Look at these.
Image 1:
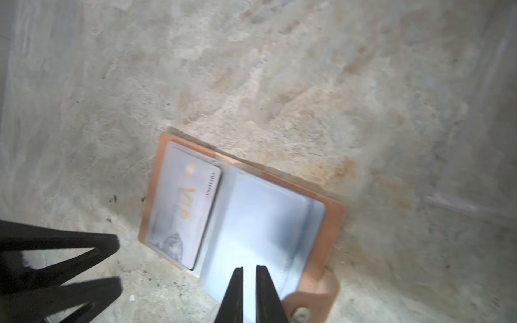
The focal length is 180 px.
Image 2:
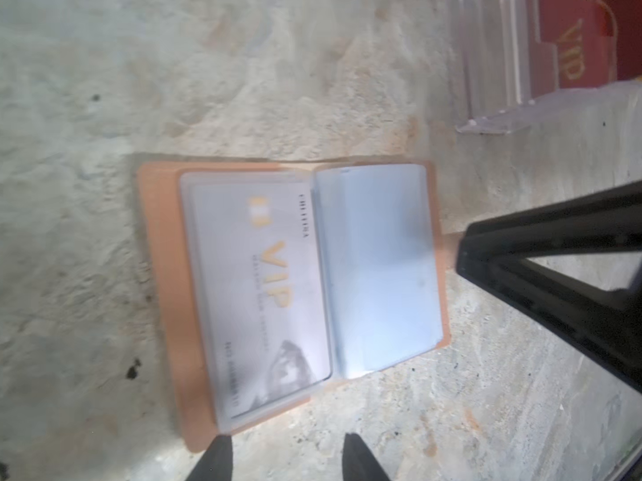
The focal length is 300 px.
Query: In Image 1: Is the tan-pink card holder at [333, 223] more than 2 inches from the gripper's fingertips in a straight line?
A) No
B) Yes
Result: B
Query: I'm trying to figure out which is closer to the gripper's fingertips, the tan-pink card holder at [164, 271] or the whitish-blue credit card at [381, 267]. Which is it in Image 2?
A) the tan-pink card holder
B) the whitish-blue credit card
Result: A
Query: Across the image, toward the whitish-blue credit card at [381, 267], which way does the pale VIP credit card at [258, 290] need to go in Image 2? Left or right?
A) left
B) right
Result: B
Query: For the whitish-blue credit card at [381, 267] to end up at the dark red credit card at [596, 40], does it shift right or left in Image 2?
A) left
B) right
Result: B
